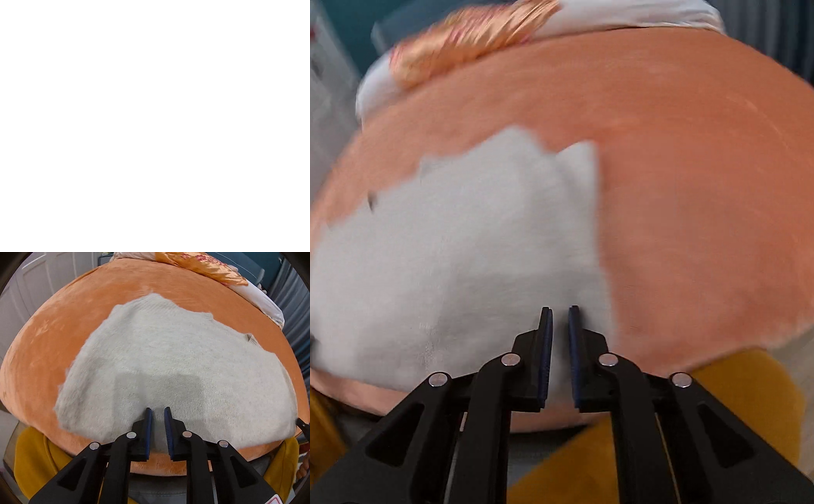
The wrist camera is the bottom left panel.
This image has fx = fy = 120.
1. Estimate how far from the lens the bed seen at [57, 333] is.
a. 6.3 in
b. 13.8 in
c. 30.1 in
a
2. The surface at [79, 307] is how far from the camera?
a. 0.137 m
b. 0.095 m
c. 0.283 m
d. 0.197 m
d
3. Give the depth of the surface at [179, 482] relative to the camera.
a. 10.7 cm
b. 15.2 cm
a
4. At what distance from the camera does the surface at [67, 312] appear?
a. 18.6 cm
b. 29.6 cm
a
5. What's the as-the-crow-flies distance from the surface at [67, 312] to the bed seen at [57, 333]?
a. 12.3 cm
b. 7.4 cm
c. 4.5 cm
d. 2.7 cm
b
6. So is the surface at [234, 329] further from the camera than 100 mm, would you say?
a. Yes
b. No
a
